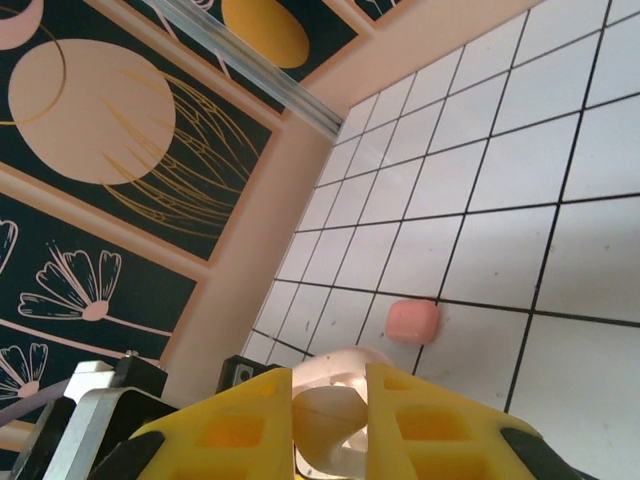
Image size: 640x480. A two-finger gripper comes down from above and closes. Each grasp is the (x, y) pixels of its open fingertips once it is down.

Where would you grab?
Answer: [[408, 354], [423, 294]]

